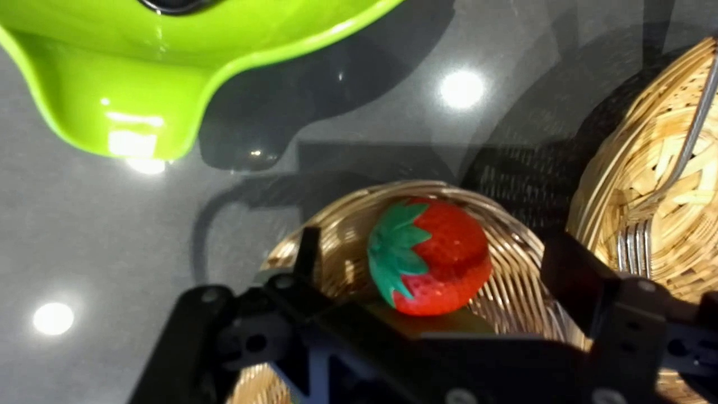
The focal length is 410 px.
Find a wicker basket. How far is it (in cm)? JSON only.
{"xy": [519, 266], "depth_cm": 18.2}
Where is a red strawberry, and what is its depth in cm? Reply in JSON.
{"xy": [449, 256], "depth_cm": 14.2}
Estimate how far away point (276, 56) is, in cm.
10.5
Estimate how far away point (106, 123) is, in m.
0.109
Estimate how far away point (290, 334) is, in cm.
10.8
